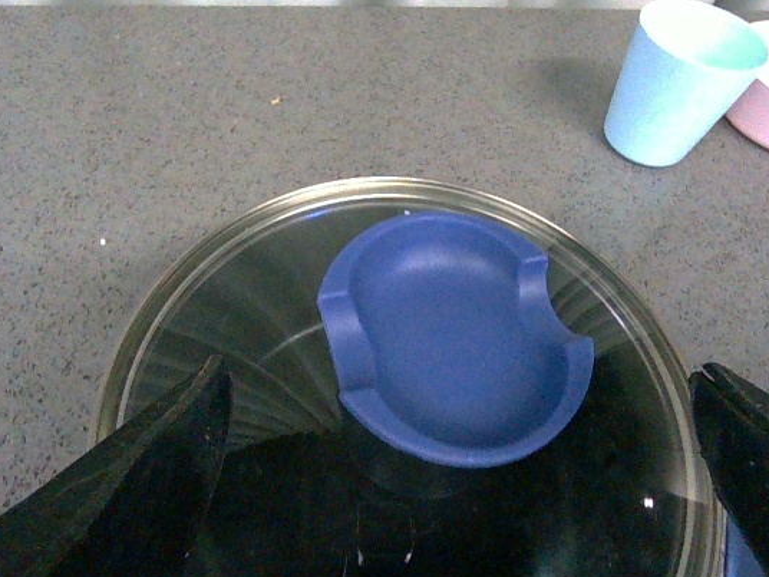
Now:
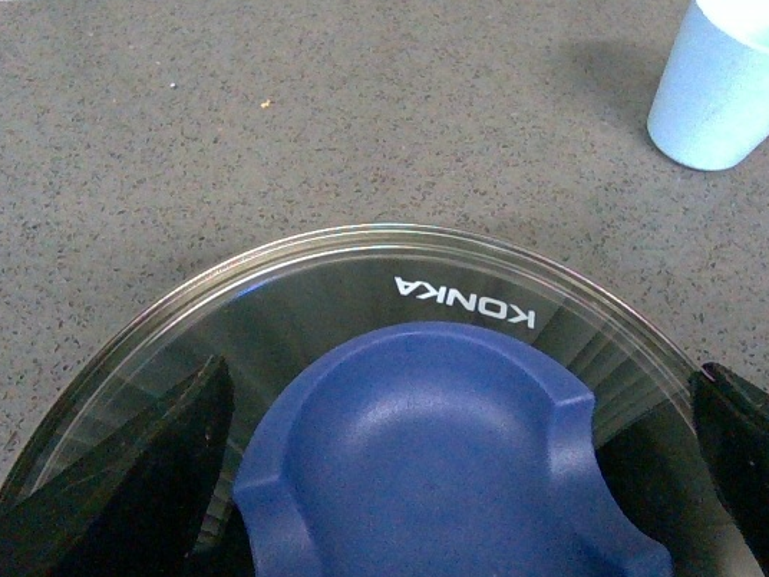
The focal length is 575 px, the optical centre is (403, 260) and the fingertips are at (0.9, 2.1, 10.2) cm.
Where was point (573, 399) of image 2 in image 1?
[535, 258]
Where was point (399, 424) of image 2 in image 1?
[417, 274]
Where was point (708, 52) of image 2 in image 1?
[651, 66]
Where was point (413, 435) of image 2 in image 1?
[429, 281]
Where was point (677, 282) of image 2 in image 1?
[626, 254]
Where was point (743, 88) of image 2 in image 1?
[680, 96]
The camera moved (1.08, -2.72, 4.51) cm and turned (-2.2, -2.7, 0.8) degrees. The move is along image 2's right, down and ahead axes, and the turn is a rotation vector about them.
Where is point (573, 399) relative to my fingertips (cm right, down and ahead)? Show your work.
In image 1: (535, 258)
Lens distortion: small
With the camera's turn undone = (535, 258) rotated by (2.2, 2.7, -0.8) degrees = (564, 234)
Parallax in y = 234 - 399 = -165 px
Pixels from centre = 234 - 260 = -26 px
Depth = (focal length * move down - pixels from centre * move ahead) / parallax = (575 * (-2.72) - (-26) * 4.51) / (-165) = (-1564 - (-117.26)) / (-165) = -1446.74 / (-165) = 8.8 cm
Right of the camera = (x - centre x) * depth / focal length = (573 - 403) * 8.8 / 575 = 2.6 cm
Down from the camera = (y - centre y) * depth / focal length = (399 - 260) * 8.8 / 575 = 2.1 cm
From the fingertips = (right, down, depth) - fingertips = (2.6, 2.1, 8.8) - (0.9, 2.1, 10.2) = (1.7, 0.0, -1.4) cm
If I closed now, would that point be between the fingertips? yes
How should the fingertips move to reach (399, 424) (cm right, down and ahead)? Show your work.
In image 1: (417, 274)
Lens distortion: small
With the camera's turn undone = (417, 274) rotated by (2.2, 2.7, -0.8) degrees = (444, 252)
Parallax in y = 252 - 424 = -172 px
Pixels from centre = 252 - 260 = -8 px
Depth = (focal length * move down - pixels from centre * move ahead) / parallax = (575 * (-2.72) - (-8) * 4.51) / (-172) = (-1564 - (-36.08)) / (-172) = -1527.92 / (-172) = 8.9 cm
Right of the camera = (x - centre x) * depth / focal length = (399 - 403) * 8.9 / 575 = -0.1 cm
Down from the camera = (y - centre y) * depth / focal length = (424 - 260) * 8.9 / 575 = 2.5 cm
From the fingertips = (right, down, depth) - fingertips = (-0.1, 2.5, 8.9) - (0.9, 2.1, 10.2) = (-1.0, 0.4, -1.3) cm
If I closed now, would that point be between the fingertips? yes
